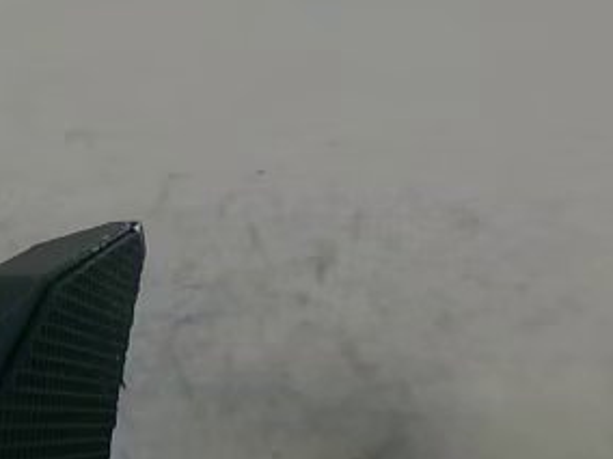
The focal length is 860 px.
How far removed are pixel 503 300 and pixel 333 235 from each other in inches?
1.57

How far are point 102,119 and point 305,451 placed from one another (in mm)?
115

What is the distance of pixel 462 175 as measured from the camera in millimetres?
201

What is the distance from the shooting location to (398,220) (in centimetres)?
19.1

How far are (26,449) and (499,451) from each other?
9.4cm

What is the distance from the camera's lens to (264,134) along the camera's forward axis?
218mm

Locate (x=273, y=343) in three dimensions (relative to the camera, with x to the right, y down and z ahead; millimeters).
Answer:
(-6, 22, 167)

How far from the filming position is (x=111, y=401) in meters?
0.095

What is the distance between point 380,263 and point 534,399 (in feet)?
0.145

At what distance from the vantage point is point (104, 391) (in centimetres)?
9.2

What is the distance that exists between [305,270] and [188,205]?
0.035 meters

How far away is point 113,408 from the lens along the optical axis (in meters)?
0.095

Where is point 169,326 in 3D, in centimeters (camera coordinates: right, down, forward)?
(-2.7, 1.9, 17.2)

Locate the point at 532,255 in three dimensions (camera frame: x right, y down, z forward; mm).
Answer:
(48, 5, 181)

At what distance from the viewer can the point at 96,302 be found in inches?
3.56

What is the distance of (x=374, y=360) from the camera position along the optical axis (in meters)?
0.163

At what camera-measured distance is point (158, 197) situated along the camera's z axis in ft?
0.661

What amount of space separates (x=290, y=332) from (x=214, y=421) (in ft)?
0.078
